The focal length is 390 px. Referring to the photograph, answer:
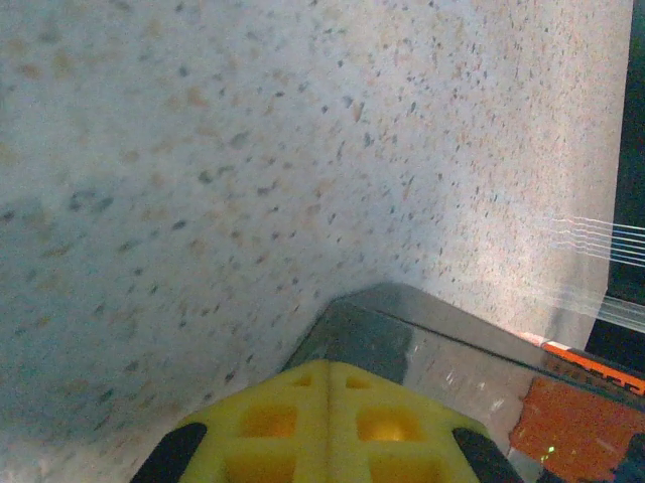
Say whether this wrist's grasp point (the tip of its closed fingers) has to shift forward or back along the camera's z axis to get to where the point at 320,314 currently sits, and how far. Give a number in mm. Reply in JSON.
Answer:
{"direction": "forward", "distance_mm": 31}

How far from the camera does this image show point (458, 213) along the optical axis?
0.588 feet

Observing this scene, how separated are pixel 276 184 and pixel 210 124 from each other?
23 mm

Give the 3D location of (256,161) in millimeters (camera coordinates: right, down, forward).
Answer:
(-15, -19, 92)

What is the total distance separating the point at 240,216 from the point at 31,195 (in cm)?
4.1

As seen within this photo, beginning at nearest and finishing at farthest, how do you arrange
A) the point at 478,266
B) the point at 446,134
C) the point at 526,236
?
the point at 446,134 < the point at 478,266 < the point at 526,236

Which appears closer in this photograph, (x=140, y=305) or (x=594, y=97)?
(x=140, y=305)

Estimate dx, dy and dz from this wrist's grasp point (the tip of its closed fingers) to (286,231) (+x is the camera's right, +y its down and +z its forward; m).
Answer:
(-0.011, -0.037, 0.012)

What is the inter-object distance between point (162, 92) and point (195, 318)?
4.9 centimetres

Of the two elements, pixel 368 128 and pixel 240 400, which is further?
pixel 368 128

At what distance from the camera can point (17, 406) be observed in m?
0.07

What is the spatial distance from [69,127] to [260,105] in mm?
39

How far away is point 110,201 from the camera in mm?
71

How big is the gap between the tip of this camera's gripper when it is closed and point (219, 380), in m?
0.03

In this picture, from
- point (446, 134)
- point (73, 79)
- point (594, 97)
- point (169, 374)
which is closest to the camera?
point (73, 79)

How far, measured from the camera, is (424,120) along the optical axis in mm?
140

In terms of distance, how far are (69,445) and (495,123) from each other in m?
0.20

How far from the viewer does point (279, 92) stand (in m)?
0.09

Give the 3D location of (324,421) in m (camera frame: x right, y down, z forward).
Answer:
(0.000, 0.030, 0.064)

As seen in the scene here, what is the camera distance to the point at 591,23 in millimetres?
259

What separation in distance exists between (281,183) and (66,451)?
0.07m

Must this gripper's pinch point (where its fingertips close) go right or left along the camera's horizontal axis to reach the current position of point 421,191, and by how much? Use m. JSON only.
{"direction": "right", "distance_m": 0.037}

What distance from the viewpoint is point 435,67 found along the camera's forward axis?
0.14m

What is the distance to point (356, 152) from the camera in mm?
117

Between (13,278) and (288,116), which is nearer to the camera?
(13,278)

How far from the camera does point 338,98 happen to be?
4.19 inches

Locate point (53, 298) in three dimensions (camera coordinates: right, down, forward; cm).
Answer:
(-4.7, 1.0, 6.8)
